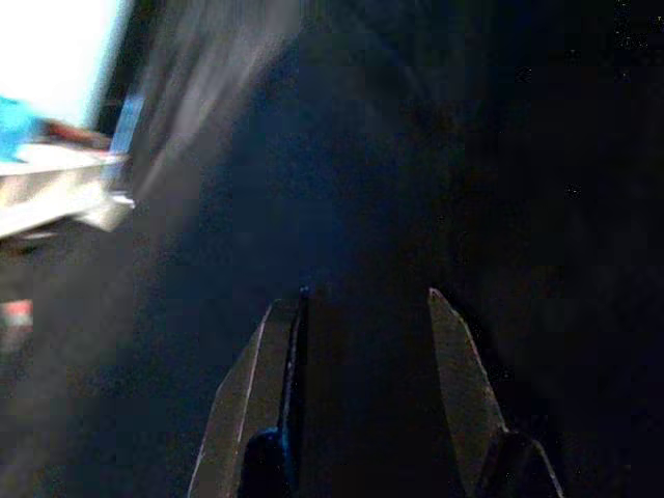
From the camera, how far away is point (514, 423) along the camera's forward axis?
0.232 feet

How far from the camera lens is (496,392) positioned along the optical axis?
0.243ft

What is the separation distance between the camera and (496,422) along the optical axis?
0.233 feet

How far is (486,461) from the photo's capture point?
7.0 centimetres

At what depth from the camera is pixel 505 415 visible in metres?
0.071

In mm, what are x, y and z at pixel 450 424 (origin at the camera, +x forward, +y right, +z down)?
(85, 25, 37)

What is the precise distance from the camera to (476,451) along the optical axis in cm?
7.4

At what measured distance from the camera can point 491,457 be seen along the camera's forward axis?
0.226 feet

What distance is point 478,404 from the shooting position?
0.253 feet

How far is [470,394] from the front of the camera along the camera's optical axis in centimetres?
8.0
